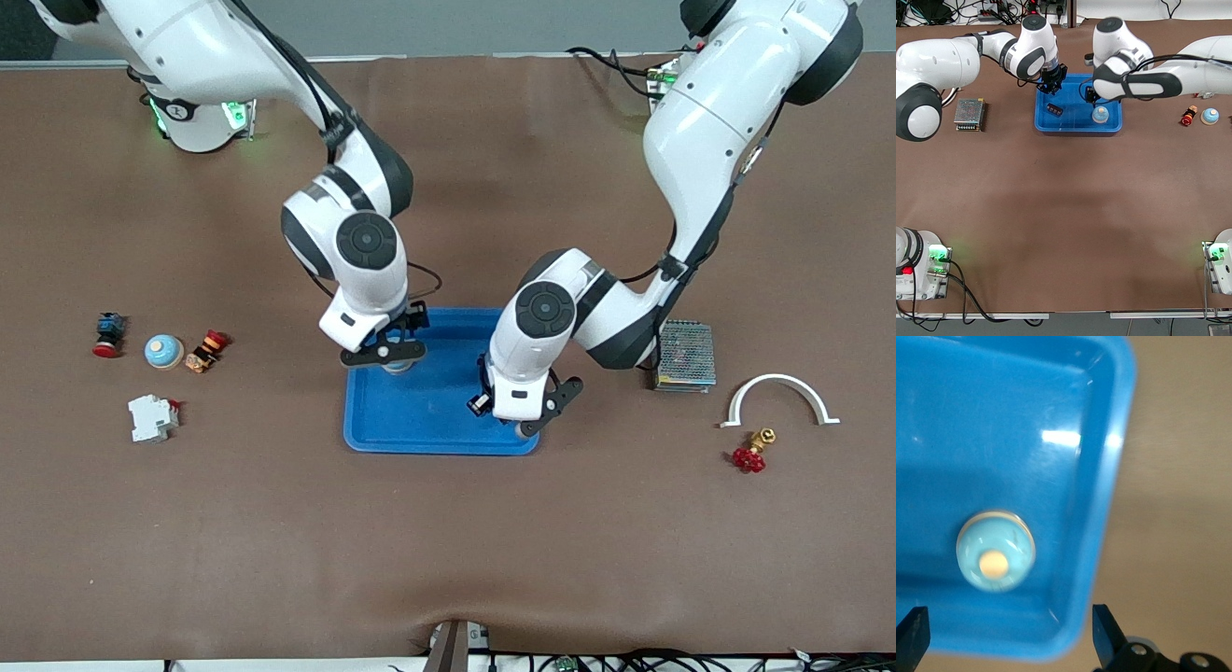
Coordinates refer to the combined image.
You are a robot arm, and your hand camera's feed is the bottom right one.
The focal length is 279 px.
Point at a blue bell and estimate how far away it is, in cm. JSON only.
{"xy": [995, 551], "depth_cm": 20.5}
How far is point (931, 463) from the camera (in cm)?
22.7
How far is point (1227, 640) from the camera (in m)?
0.28
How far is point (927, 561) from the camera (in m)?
0.24
